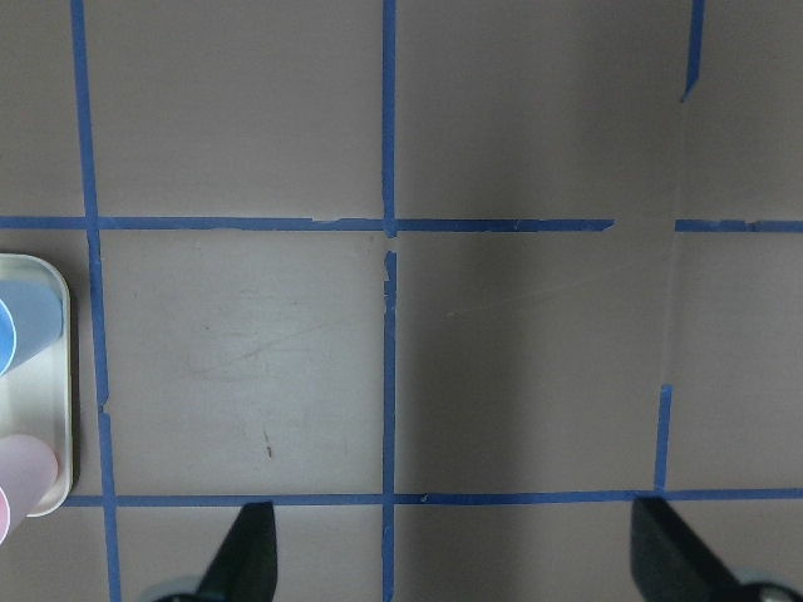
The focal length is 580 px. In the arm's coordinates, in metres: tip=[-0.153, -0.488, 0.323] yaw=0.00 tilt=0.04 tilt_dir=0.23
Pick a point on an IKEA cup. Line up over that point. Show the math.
IKEA cup: at (31, 319)
Spot straight below the gripper: (406, 331)
Offset right in the image ~ -0.272 m
Offset up in the image ~ 0.026 m
Image right, in the arm's axes = (cos(yaw), sin(yaw)) = (cos(0.00), sin(0.00)) = (1.000, 0.000)
Image up, in the arm's axes = (-sin(yaw), cos(yaw)) = (0.000, 1.000)
Move = offset right * image right + offset up * image up = -0.272 * (1.000, 0.000) + 0.026 * (0.000, 1.000) = (-0.272, 0.026) m
Goal = tip + move = (-0.153, -0.488) + (-0.272, 0.026) = (-0.425, -0.462) m
Length of the move = sqrt((-0.272)**2 + 0.026**2) = 0.273 m
Lined up before the move (within 0.02 m)? 0.273 >= 0.02, so no
